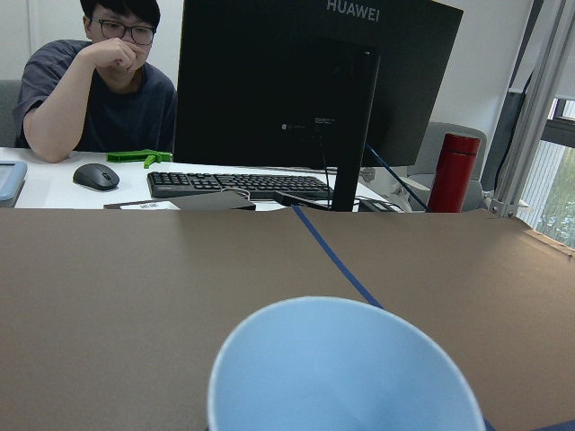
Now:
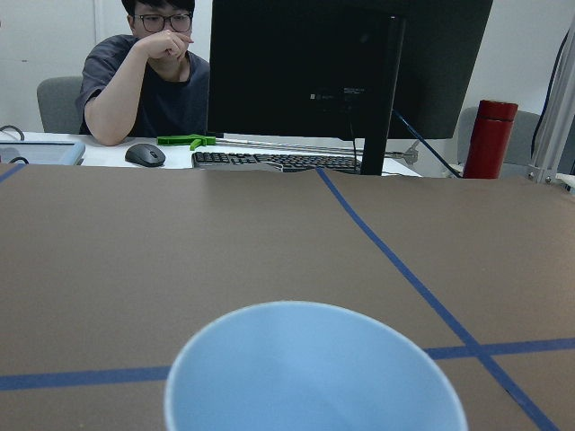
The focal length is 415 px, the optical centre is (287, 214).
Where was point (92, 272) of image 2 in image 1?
[72, 372]
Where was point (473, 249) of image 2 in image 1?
[465, 306]
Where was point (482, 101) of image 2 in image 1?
[447, 135]
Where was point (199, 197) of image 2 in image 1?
[176, 250]
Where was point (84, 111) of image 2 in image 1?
[22, 124]
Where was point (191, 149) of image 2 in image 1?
[145, 167]
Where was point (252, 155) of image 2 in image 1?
[212, 176]
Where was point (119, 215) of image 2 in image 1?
[90, 280]
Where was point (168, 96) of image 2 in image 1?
[119, 108]
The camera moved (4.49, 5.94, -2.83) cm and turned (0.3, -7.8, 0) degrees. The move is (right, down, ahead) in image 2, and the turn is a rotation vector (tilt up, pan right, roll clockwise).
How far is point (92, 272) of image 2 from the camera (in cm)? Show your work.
In image 1: (72, 372)
Lens distortion: small
Corrected for the turn = (72, 372) rotated by (-0.3, 7.8, 0) degrees = (139, 365)
Parallax in y = 365 − 272 = 93 px
Pixels from centre = 365 − 214 = 151 px
Depth = (focal length × move down − pixels from centre × move ahead) / parallax = (415 × 5.94 − 151 × (-2.83)) / 93 = (2465.1 − (-427.33)) / 93 = 2892.43 / 93 = 31.1 cm
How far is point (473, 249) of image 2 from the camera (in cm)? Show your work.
In image 1: (465, 306)
Lens distortion: small
Corrected for the turn = (465, 306) rotated by (-0.3, 7.8, 0) degrees = (537, 315)
Parallax in y = 315 − 249 = 66 px
Pixels from centre = 315 − 214 = 101 px
Depth = (focal length × move down − pixels from centre × move ahead) / parallax = (415 × 5.94 − 101 × (-2.83)) / 66 = (2465.1 − (-285.83)) / 66 = 2750.93 / 66 = 41.7 cm
